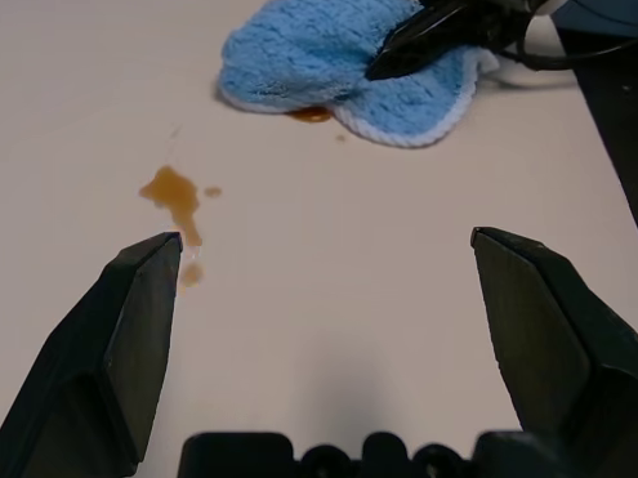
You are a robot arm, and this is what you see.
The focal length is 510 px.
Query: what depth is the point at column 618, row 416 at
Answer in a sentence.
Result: The distance between the lens and the point at column 618, row 416 is 7.8 cm.
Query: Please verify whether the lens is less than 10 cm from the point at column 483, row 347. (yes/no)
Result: No.
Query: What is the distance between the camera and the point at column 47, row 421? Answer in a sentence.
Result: The distance between the lens and the point at column 47, row 421 is 6.8 cm.
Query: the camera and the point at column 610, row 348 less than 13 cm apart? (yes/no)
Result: Yes.
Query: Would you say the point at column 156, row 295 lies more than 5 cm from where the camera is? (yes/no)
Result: Yes.
